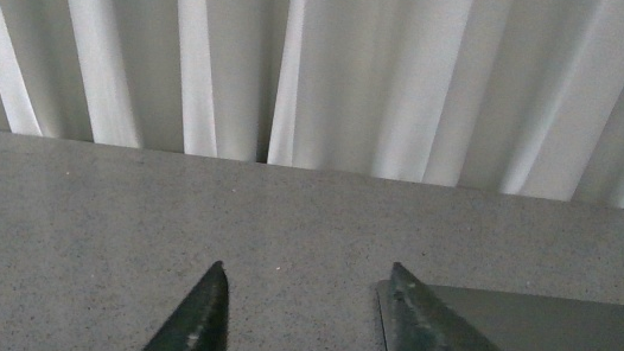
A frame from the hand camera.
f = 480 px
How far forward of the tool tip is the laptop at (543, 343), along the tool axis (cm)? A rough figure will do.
22cm
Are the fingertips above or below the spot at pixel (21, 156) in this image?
below
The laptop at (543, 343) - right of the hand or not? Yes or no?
yes
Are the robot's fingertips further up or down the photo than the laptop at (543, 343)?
up
